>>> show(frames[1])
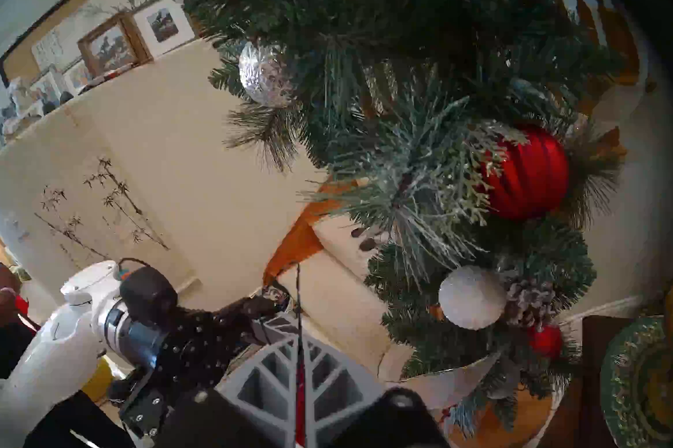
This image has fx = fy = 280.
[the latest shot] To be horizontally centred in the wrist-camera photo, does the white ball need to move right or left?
left
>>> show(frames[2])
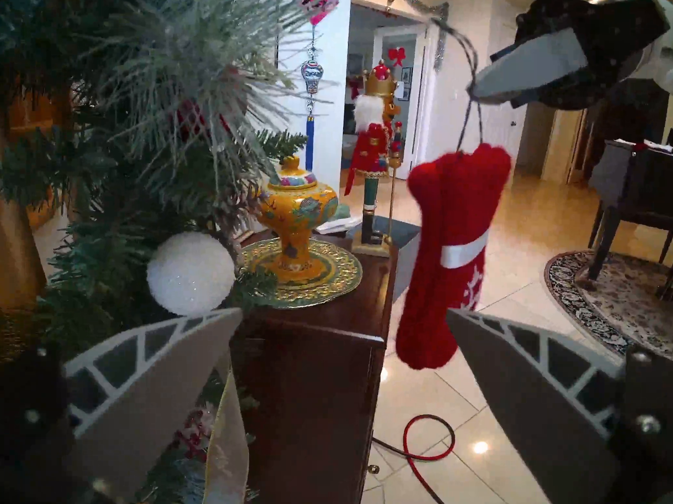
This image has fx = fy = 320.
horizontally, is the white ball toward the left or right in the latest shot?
left
